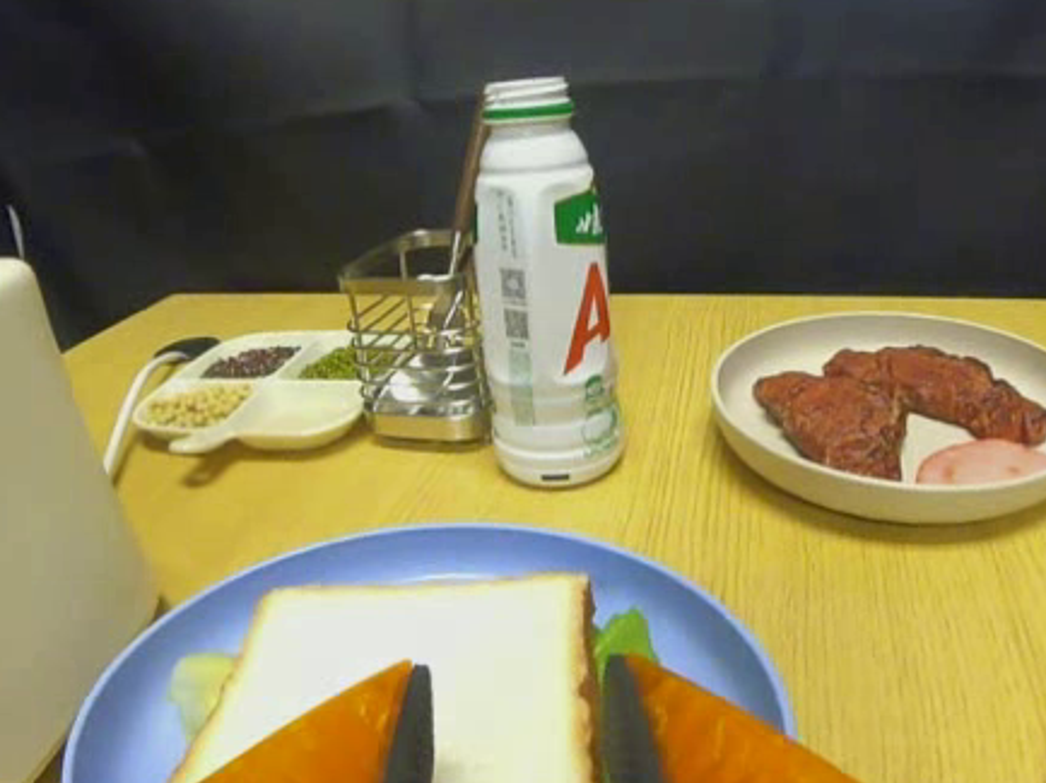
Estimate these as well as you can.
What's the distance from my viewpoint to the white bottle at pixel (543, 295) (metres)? 0.319 m
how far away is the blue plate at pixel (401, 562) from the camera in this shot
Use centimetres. 27.2 cm
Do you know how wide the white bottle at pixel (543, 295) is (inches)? 2.2 in
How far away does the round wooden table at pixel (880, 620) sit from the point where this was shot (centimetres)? 24.0 cm
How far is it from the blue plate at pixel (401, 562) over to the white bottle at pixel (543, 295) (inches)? 5.3 in
